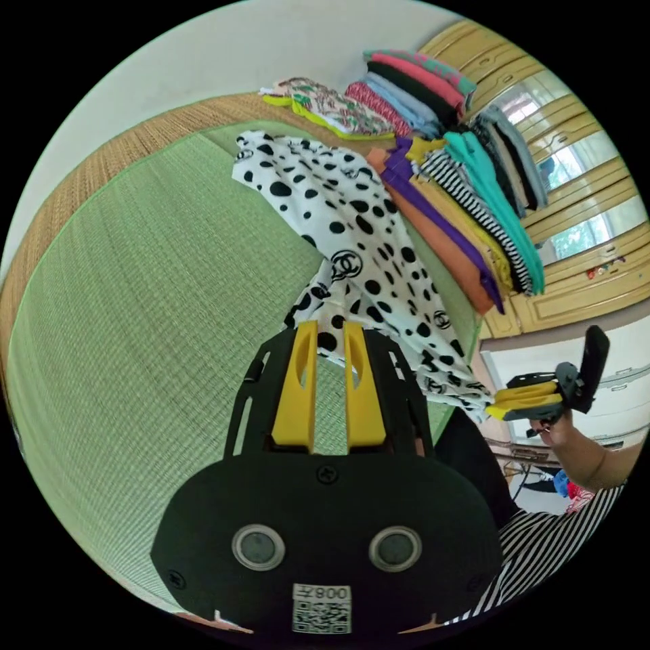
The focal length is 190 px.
### What's the z-distance of the spot at (197, 392) from the camera?
Approx. 16.8 centimetres.

### What distance separates the spot at (191, 224) from the camera?
Approx. 19.2 centimetres.

### what is distance of the spot at (311, 279) to the camera
Approx. 23.9 centimetres.

### Of the spot at (271, 209) and the spot at (487, 324), which is a longer way from the camera?
The spot at (487, 324).

